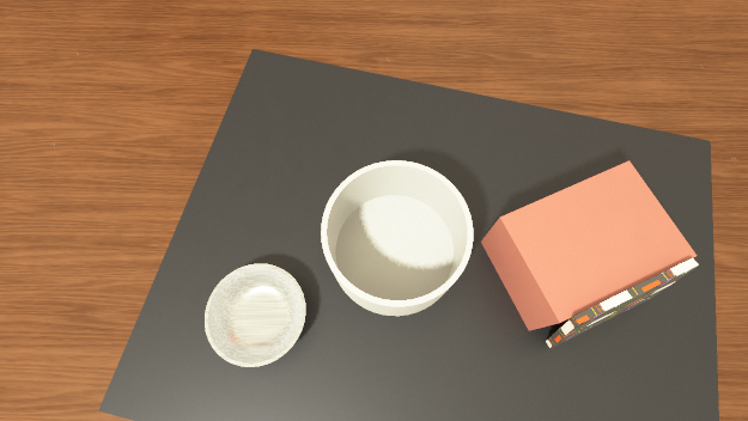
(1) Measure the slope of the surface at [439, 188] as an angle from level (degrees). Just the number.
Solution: 89
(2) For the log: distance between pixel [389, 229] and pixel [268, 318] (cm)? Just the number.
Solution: 14.1
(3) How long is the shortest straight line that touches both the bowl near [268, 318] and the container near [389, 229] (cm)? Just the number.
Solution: 3.1
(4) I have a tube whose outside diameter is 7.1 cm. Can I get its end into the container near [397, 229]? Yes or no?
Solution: yes
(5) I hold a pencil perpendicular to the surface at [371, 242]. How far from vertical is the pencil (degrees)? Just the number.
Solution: 0
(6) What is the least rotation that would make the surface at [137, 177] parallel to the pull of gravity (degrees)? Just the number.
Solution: 90
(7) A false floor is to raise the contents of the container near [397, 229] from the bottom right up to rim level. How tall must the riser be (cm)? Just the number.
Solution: 7.0
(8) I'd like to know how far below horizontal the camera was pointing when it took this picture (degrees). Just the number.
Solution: 71
